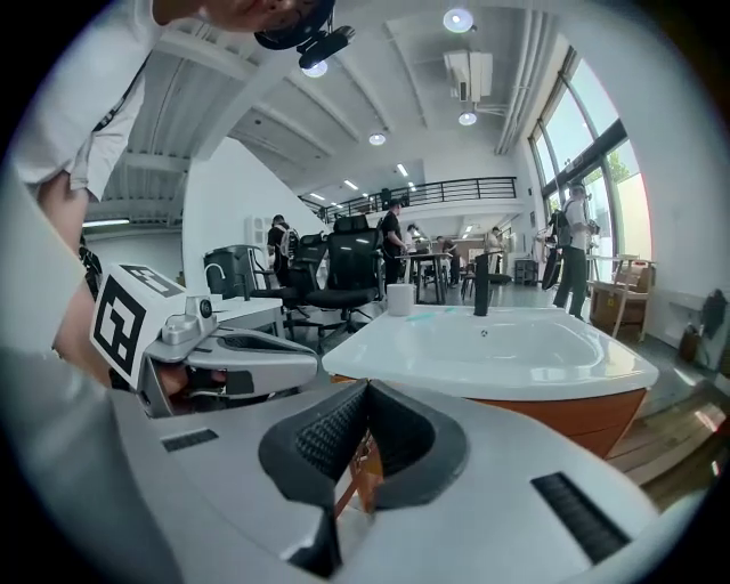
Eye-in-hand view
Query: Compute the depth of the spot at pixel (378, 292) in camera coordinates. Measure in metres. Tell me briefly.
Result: 1.50 m.
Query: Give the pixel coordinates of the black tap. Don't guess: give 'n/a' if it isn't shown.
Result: (479, 284)
